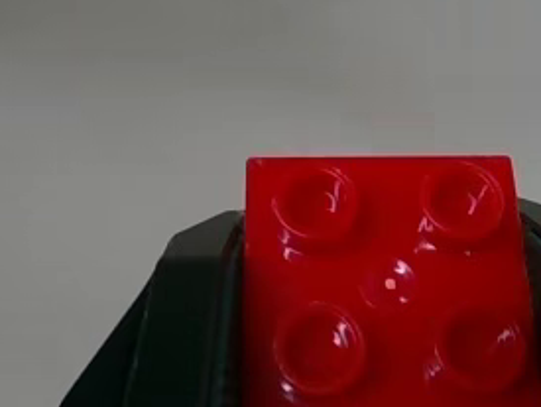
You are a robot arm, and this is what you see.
- Tell me how far into the scene the spot at (x=303, y=386) sits, measured from the camera. Use centimeters.
- The spot at (x=303, y=386) sits about 7.7 centimeters away.
- Estimate the camera's range to the spot at (x=250, y=327). Use centimeters.
- The camera is 8.1 centimeters from the spot at (x=250, y=327).
- Give the depth of the spot at (x=490, y=291) relative to the camera. Use centimeters.
- Approximately 8.1 centimeters.
- Estimate depth: the spot at (x=386, y=248). Use centimeters.
- 8.3 centimeters, roughly.
- I need to know if the spot at (x=404, y=170) is closer than 12 centimeters to the camera.
- Yes
- How far does the camera sit from the spot at (x=126, y=329), in centimeters?
- 7.2 centimeters from the camera.
